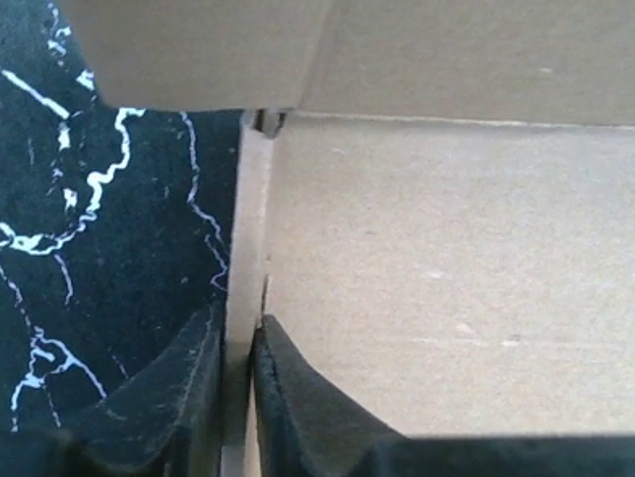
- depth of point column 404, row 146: 151 mm
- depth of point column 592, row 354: 172 mm
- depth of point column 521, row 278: 163 mm
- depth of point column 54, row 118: 143 mm
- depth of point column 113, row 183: 151 mm
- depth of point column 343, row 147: 150 mm
